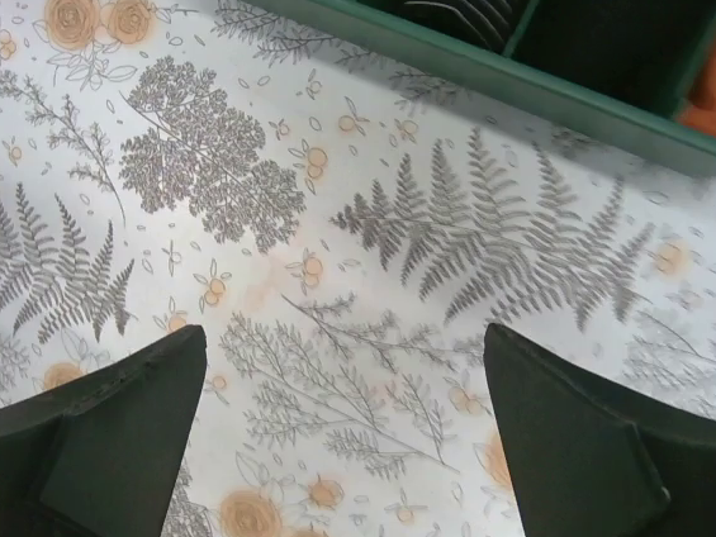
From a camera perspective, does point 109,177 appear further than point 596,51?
Yes

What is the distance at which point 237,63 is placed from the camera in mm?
276

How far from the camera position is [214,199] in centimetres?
28.7

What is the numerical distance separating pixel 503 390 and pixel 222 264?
20.0cm

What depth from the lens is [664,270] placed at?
0.785 ft

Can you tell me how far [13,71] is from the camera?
30.9cm

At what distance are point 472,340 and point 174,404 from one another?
0.18m

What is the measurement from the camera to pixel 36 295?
32.1cm

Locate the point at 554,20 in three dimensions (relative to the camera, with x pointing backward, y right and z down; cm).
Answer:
(-19.5, 7.7, -9.7)

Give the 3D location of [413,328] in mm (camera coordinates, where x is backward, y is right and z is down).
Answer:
(-268, 30, 32)

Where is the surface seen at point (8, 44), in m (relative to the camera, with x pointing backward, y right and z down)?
(-0.308, -0.221, -0.141)

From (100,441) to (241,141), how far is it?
0.722 ft

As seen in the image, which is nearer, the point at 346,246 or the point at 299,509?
the point at 346,246

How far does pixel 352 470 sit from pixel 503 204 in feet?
0.56

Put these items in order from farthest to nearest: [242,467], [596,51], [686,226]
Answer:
[242,467]
[686,226]
[596,51]

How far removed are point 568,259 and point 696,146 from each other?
9.6 cm

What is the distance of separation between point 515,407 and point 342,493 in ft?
0.64

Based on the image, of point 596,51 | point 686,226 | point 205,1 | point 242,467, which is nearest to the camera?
point 596,51

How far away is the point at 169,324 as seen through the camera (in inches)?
11.86

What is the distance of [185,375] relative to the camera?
0.13 m

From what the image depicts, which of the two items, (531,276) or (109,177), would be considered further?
(109,177)

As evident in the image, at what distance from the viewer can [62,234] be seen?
12.28 inches

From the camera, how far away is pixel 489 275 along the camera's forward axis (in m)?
0.26
